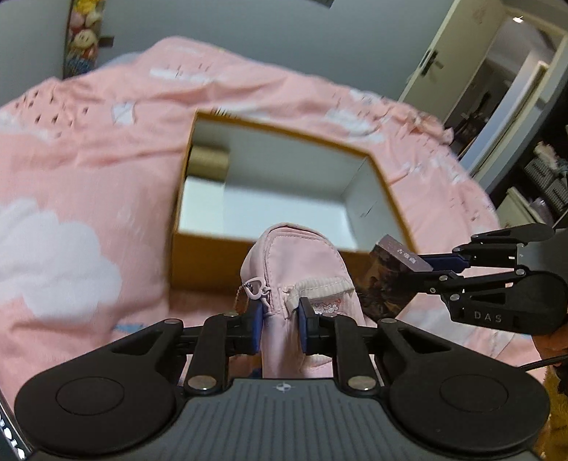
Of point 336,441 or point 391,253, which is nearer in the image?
point 336,441

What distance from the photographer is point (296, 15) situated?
1.48 metres

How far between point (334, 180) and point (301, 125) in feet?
0.67

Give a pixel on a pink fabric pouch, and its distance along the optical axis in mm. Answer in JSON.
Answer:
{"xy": [300, 260], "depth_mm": 172}

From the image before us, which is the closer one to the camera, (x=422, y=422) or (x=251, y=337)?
(x=422, y=422)

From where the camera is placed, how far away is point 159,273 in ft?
0.85

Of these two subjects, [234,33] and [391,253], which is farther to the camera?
[234,33]

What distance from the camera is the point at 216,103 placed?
1.908 ft

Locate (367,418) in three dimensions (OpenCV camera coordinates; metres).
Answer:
(0.018, 0.040, 0.046)

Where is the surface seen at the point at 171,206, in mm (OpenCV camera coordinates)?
(-138, -30, 314)

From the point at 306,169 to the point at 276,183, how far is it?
0.193 ft

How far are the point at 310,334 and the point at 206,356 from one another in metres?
0.05

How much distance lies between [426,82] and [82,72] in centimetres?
259.4

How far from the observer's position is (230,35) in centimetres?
153.7

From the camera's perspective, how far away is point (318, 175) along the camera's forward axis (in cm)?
47.3

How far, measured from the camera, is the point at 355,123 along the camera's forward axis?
31.31 inches

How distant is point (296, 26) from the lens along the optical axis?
1549 mm

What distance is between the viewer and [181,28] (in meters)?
1.42
